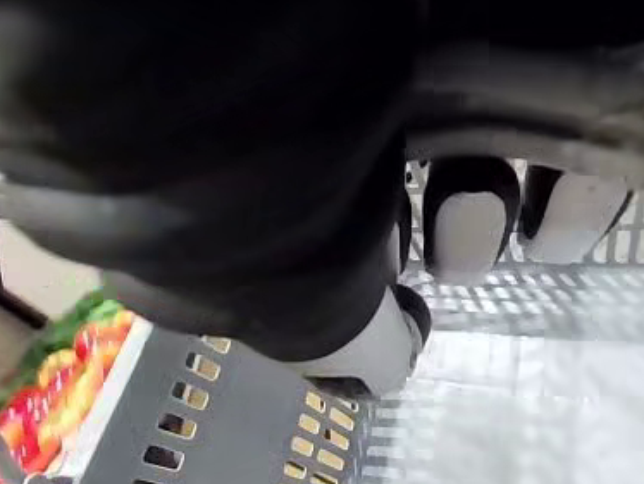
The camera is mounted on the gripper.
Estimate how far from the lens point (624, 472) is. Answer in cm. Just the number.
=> 27.1
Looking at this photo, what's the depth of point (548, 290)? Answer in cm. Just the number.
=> 33.1
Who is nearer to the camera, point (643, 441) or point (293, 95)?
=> point (293, 95)
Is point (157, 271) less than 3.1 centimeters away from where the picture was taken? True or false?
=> False
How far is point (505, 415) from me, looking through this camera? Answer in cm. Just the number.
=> 31.3
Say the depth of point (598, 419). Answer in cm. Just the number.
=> 29.0
